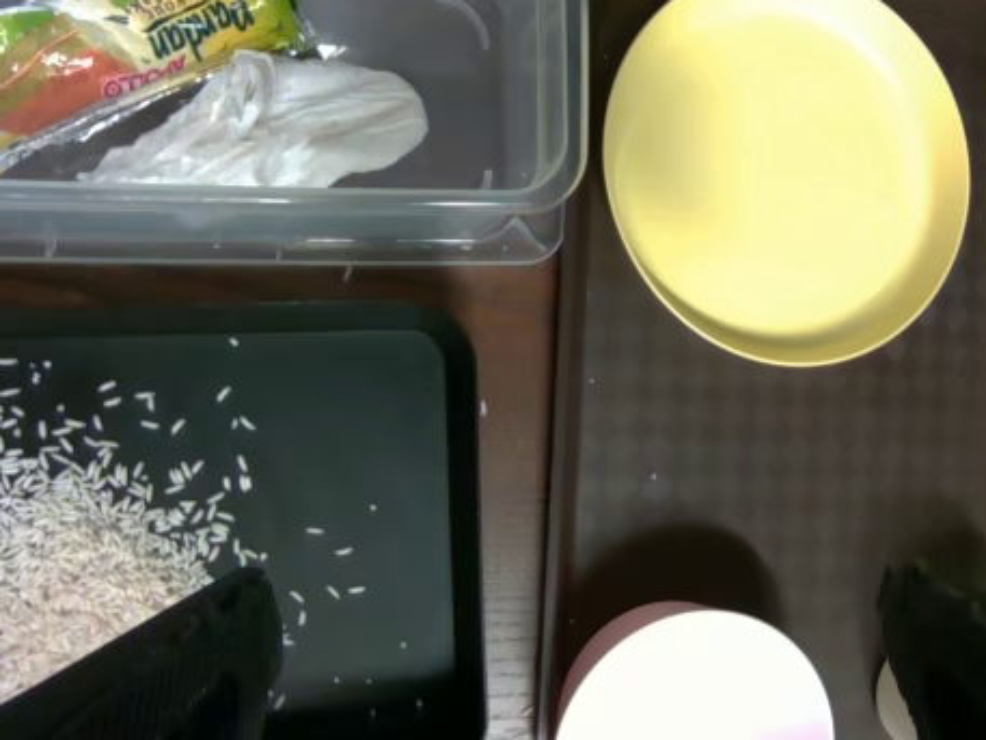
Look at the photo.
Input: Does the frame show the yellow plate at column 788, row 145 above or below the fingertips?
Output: Above.
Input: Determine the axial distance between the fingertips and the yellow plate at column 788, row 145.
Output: Approx. 11.0 in.
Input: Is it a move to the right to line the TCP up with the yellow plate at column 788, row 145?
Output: Yes.
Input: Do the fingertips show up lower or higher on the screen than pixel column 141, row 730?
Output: Higher.
